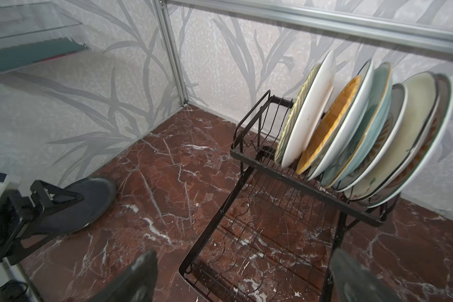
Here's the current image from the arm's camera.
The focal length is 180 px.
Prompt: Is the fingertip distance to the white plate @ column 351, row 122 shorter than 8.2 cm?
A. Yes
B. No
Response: B

